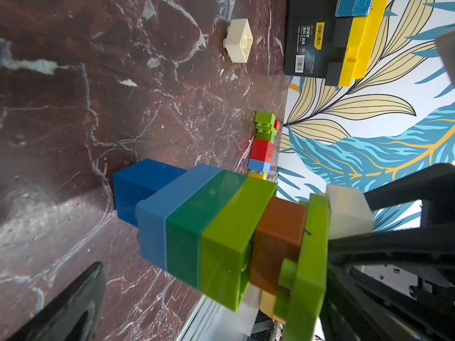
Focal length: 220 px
Making a collage where they overlap and the real depth order is kept, which of the cream lego brick at pixel 238,42 or the green brick at pixel 193,216 goes in front?
the green brick
Suppose one were moved onto the camera's line of sight to the other, both keeping their distances. Which of the cream lego brick at pixel 238,42 or the green brick at pixel 193,216 would be blocked?
the cream lego brick
